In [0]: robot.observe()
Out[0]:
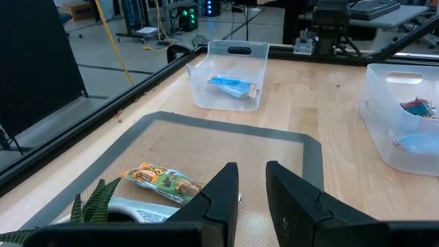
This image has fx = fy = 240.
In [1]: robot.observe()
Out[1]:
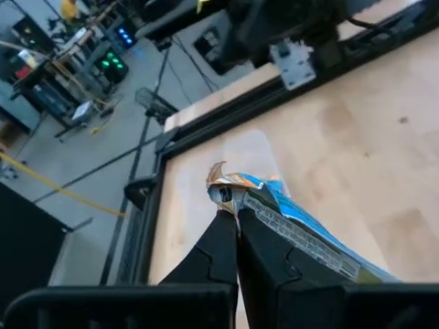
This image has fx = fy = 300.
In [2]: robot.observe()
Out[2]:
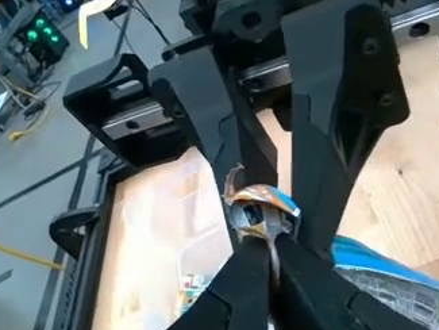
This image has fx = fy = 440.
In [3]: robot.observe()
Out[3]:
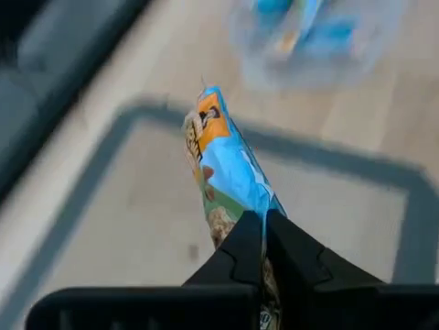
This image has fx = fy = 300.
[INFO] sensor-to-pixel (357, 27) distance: 29 cm
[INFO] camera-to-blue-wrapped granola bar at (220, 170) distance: 12 cm
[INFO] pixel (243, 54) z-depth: 31 cm
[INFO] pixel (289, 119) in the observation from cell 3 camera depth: 26 cm
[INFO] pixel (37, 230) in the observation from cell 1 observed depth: 210 cm
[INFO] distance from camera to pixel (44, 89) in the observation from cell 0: 202 cm
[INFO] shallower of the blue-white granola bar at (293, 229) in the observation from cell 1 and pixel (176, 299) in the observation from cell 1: Pixel (176, 299) in the observation from cell 1
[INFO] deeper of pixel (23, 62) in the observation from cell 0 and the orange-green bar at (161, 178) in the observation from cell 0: Pixel (23, 62) in the observation from cell 0
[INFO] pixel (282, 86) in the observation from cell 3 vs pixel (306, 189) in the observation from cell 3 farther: Pixel (282, 86) in the observation from cell 3
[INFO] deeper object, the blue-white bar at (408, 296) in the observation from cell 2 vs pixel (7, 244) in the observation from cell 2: Pixel (7, 244) in the observation from cell 2
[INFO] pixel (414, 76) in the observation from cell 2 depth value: 45 cm
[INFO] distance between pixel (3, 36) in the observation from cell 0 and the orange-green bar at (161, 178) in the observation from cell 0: 213 cm
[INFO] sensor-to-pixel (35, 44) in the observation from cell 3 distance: 38 cm
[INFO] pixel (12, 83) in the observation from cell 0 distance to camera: 178 cm
